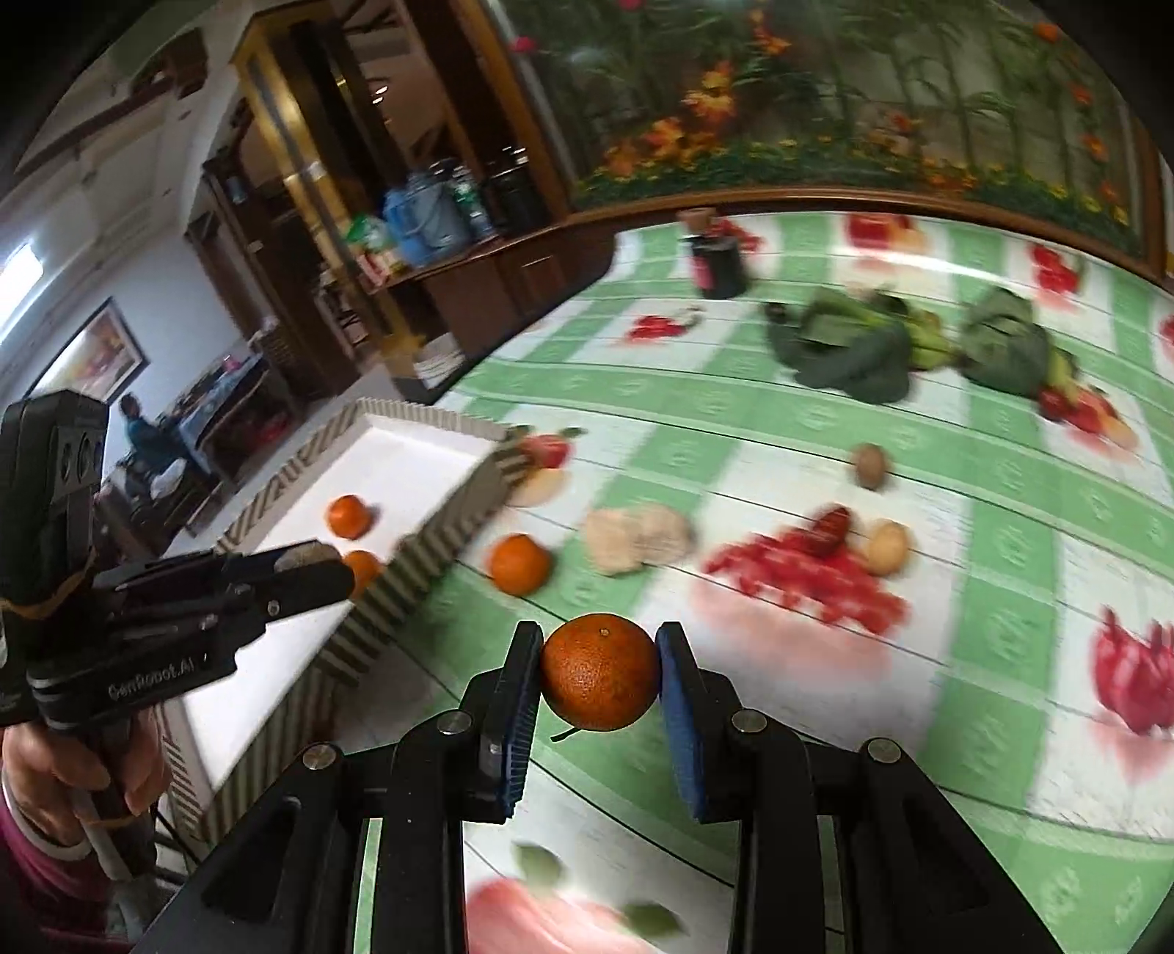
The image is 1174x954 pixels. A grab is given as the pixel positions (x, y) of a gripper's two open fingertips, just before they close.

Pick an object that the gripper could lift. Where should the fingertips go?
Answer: [[840, 546], [927, 575]]

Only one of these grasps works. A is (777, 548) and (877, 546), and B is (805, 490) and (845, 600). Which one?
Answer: B

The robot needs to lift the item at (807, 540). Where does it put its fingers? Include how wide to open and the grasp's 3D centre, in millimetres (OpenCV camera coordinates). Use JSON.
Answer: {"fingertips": [[803, 565], [856, 518]], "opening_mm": 38, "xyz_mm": [107, 8, 182]}

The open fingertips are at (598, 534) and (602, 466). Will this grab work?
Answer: No

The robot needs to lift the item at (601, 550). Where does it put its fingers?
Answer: [[629, 497], [666, 605]]

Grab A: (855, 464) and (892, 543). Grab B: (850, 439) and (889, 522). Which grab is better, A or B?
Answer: B

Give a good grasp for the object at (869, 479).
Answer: [[830, 469], [906, 485]]

